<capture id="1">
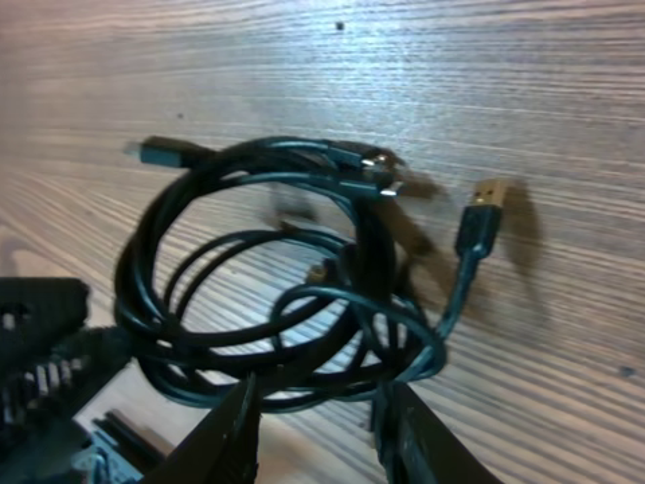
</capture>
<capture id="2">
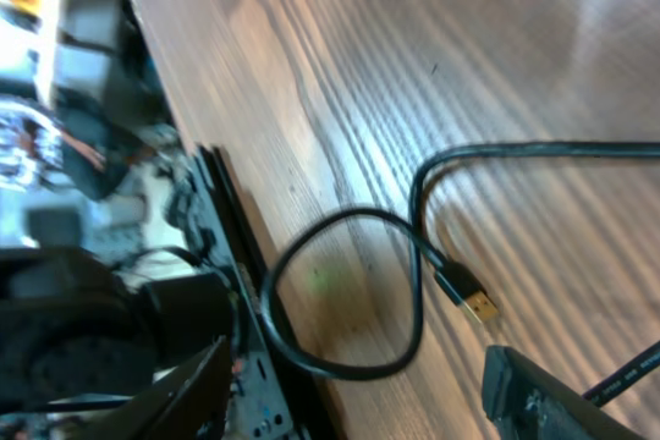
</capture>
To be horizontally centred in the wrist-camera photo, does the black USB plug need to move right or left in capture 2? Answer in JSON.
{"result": "left"}

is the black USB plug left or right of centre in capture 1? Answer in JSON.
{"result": "right"}

